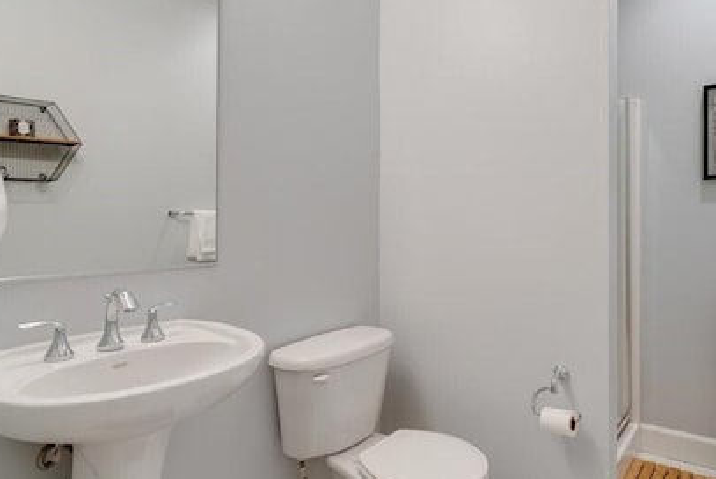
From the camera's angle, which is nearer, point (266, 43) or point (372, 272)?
point (266, 43)

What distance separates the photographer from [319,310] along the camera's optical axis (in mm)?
1868

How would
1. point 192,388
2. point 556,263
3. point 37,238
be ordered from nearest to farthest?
point 192,388, point 37,238, point 556,263

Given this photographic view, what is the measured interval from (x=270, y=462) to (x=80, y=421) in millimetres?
897

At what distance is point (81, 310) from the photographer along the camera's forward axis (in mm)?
1369

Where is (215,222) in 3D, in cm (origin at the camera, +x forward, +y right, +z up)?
(157, -43, 6)

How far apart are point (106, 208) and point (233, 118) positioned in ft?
1.48

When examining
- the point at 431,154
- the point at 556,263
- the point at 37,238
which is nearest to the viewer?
the point at 37,238

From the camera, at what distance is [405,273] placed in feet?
6.64

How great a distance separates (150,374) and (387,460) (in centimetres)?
72

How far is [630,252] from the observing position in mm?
2239

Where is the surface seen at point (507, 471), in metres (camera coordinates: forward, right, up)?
(1.73, 0.57, -0.86)

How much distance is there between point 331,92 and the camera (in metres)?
1.88

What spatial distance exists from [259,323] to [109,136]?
717 millimetres

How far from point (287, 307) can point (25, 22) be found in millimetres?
1068

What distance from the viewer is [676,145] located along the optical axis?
2.12 meters

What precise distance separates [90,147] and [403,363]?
53.5 inches

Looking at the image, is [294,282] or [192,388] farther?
[294,282]

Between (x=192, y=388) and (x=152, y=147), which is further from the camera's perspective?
(x=152, y=147)

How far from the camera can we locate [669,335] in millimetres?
2173

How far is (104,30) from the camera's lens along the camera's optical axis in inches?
54.9

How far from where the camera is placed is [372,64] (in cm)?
204

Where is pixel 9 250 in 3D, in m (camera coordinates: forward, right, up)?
(1.26, -0.79, -0.02)
